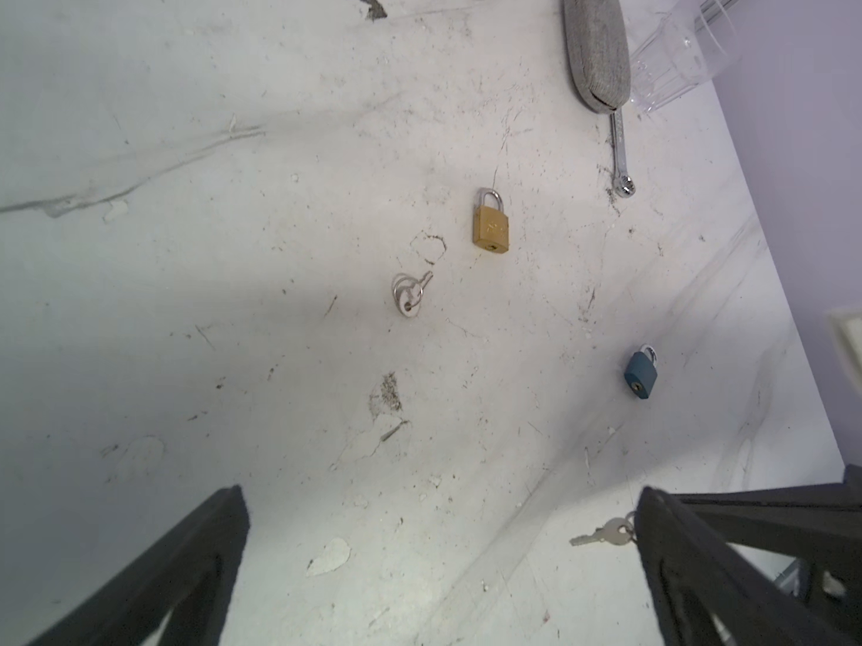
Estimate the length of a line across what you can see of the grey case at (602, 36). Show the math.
Real size ≈ 5.9 cm
Opposite edges: (566, 41), (625, 34)
Size in pixels = √((625 - 566)² + (41 - 34)²) = 59 px
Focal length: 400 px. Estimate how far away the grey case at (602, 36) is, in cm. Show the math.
Depth = focal length · real size / size in pixels = 400 · 5.9 / 59 = 40.0 cm
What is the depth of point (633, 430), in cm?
29.7
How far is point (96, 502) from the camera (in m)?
0.138
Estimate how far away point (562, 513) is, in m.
0.241
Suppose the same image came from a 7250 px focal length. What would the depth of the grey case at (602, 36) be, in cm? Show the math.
Depth = focal length · real size / size in pixels = 7250 · 5.9 / 59 = 725.0 cm
